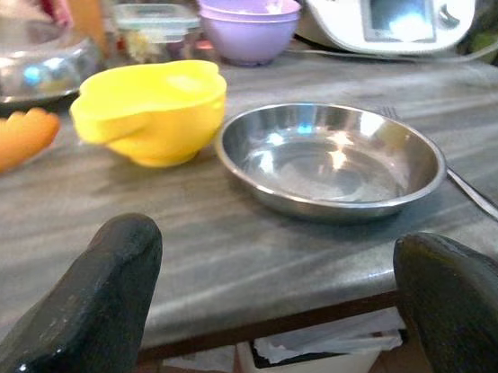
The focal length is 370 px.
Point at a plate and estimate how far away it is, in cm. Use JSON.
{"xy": [329, 162], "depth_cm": 30.1}
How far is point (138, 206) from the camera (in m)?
0.247
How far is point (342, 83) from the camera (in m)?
0.479
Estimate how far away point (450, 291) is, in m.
0.076
